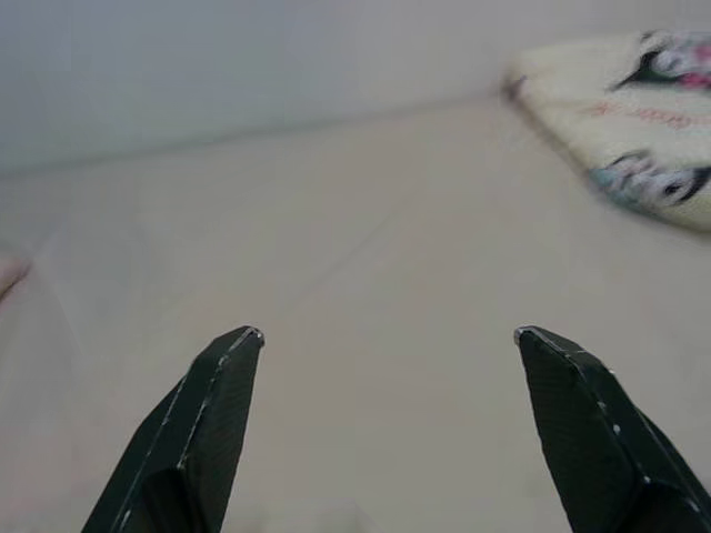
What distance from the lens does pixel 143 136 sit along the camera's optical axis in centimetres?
88.9

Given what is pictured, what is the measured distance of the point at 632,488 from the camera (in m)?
0.07

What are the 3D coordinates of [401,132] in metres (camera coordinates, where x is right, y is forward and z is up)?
(0.079, 0.856, 0.251)

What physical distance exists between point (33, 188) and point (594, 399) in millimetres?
1042

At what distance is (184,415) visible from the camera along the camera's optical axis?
0.07 metres

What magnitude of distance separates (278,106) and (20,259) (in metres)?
0.51

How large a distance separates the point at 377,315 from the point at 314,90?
530mm

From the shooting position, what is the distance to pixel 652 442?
2.79 inches

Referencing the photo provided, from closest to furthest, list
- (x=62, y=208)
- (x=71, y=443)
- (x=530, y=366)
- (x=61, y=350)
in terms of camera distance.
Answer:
(x=530, y=366), (x=71, y=443), (x=61, y=350), (x=62, y=208)

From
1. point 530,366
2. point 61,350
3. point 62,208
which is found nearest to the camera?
point 530,366

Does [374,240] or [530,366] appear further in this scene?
[374,240]

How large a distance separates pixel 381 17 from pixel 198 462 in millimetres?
880

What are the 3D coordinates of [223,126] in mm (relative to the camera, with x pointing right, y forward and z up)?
(-268, 897, 277)

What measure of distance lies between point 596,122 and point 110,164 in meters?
0.88

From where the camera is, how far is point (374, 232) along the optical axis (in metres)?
0.66

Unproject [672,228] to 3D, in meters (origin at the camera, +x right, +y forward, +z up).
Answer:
(0.412, 0.594, 0.050)

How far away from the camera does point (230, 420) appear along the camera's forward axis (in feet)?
0.29

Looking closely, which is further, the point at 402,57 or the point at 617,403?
the point at 402,57

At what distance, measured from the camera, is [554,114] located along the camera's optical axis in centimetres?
78.2

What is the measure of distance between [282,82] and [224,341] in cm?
84.8

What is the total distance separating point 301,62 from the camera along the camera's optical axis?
0.84m

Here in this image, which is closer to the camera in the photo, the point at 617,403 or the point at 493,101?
the point at 617,403

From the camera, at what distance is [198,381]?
3.25 inches
